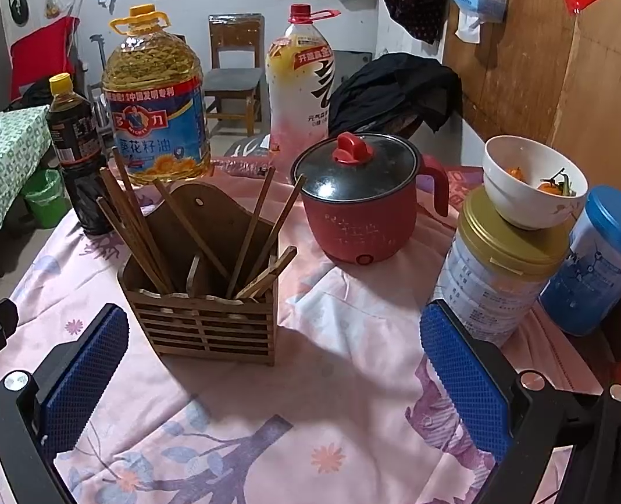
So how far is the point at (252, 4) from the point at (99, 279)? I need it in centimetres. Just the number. 223.1
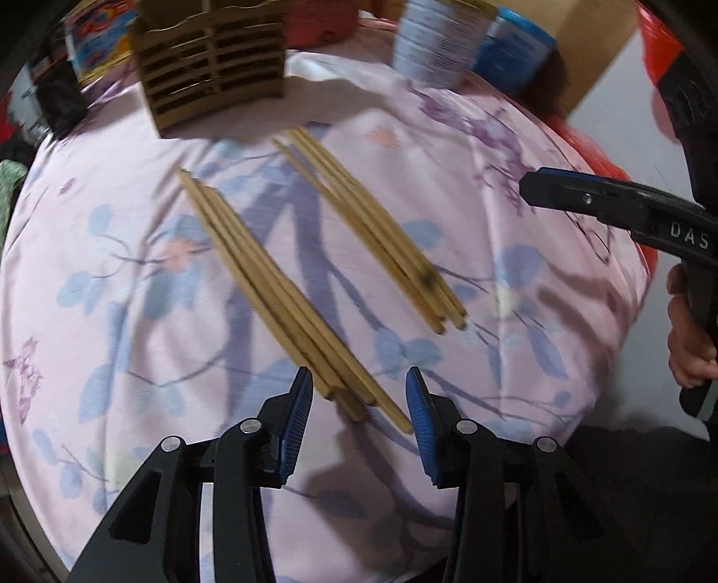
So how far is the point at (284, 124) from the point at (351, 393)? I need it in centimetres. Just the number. 23.1
